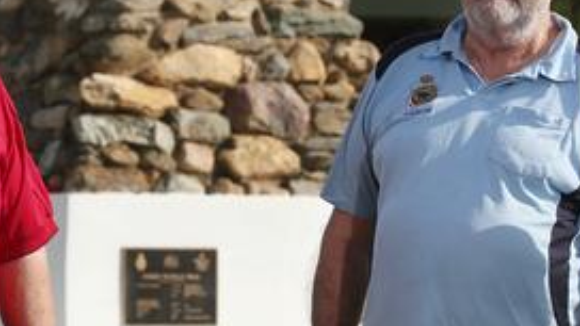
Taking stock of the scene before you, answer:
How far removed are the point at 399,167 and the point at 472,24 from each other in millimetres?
323

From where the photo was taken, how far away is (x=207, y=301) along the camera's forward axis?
8.40 meters

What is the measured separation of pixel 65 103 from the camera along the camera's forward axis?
9760mm

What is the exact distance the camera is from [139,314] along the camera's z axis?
8.33 m

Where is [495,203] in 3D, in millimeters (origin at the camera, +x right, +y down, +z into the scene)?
(403, 79, 4483)

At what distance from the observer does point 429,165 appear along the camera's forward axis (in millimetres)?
4529

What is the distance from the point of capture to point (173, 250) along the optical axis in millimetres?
8352

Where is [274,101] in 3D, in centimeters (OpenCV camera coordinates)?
(-7, -27, 990)

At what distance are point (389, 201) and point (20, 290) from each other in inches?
34.9

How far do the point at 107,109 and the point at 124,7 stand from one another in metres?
0.45

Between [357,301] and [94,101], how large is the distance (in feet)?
15.9

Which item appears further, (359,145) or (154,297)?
(154,297)

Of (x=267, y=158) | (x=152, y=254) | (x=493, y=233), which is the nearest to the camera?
(x=493, y=233)

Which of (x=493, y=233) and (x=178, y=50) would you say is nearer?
(x=493, y=233)

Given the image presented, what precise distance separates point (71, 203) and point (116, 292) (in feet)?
1.25

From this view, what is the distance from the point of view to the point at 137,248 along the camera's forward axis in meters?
8.29

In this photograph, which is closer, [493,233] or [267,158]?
[493,233]

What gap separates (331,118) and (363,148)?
5283 mm

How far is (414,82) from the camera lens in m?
4.65

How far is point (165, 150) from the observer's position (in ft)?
31.6

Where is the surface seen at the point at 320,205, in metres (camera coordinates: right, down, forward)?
(0.12, 0.16, 8.58)

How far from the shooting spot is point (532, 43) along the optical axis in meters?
4.65

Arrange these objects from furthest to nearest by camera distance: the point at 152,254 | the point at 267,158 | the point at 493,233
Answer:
the point at 267,158
the point at 152,254
the point at 493,233
